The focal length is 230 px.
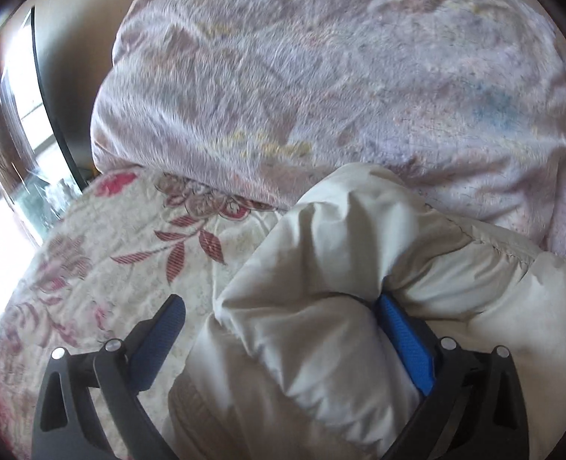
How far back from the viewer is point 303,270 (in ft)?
0.329

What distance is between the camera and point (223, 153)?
17.4 centimetres

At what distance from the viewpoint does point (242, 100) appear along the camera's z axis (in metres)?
0.165

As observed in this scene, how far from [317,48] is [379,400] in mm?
222

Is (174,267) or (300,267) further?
(174,267)

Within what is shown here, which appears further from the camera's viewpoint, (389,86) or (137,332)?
(389,86)

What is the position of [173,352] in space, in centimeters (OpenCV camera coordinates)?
(-7.1, 7.9, 12.1)

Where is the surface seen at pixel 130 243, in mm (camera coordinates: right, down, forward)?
(-138, 11, 175)

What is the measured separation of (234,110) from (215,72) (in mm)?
51

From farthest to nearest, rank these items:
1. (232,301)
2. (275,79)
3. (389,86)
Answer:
(275,79) > (389,86) > (232,301)

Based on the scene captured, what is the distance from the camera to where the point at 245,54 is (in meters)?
0.158

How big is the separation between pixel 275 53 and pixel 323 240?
16.4cm

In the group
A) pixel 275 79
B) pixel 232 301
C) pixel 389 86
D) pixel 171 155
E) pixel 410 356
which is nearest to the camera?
pixel 410 356

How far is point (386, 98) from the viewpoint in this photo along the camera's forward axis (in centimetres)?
13.8

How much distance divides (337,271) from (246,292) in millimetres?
41

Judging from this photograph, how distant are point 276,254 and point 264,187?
97 mm

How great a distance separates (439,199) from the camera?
0.146 m

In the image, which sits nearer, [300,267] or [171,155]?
[300,267]

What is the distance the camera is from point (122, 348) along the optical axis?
0.059 metres

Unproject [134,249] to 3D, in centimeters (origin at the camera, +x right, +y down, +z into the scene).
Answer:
(-13.1, 1.7, 17.1)

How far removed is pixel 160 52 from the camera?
0.168 m

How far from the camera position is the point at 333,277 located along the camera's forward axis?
0.329ft

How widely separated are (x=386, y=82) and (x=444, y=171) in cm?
7.9
